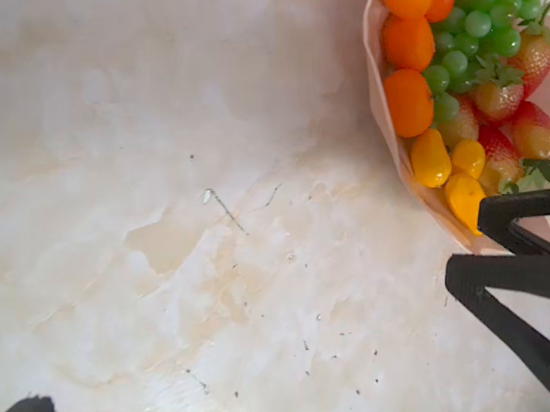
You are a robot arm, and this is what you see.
In the real scene, the surface at column 179, row 243 and the surface at column 72, row 247 are separated by five centimetres, point to point.
The range from the camera to the surface at column 329, row 256 is thirty-four centimetres.
The surface at column 395, row 289 has a depth from the camera of thirty-seven centimetres.
Looking at the surface at column 72, row 247 and the surface at column 434, row 333, the one further back is the surface at column 434, row 333.
The picture puts the surface at column 179, row 243 at a depth of twenty-eight centimetres.
From where the picture was taken, the surface at column 528, row 45 is about thirty-eight centimetres away.
From where the picture was taken, the surface at column 203, row 368 is about twenty-nine centimetres away.
Going straight from the surface at column 434, row 333 to the surface at column 329, row 256 covers twelve centimetres.
